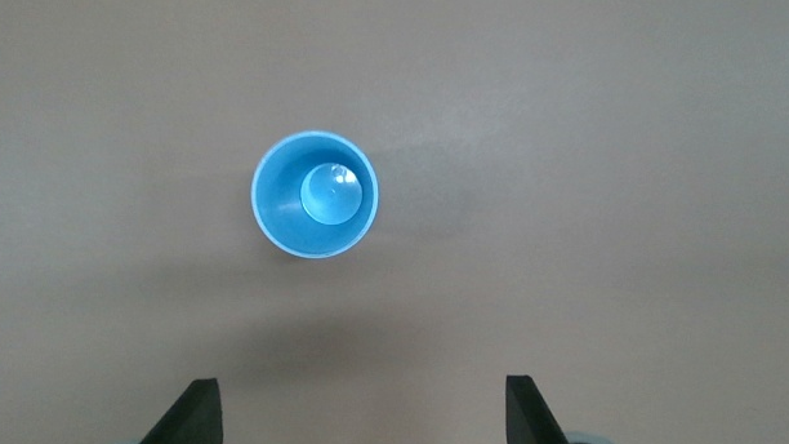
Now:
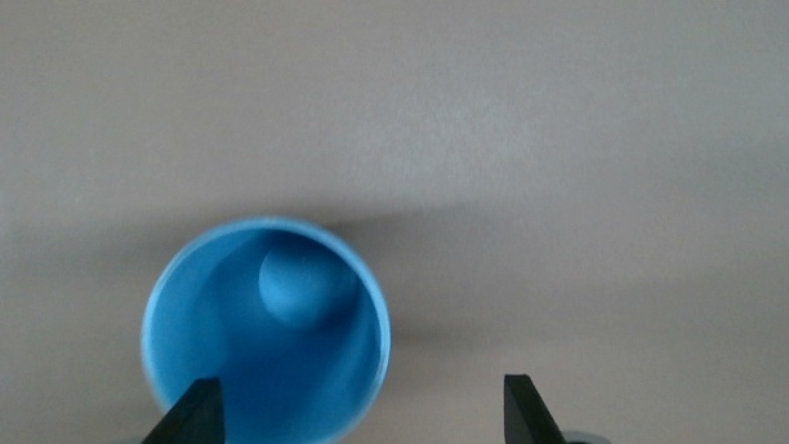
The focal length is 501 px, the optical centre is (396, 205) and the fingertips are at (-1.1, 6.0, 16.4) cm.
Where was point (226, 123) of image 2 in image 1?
[277, 95]
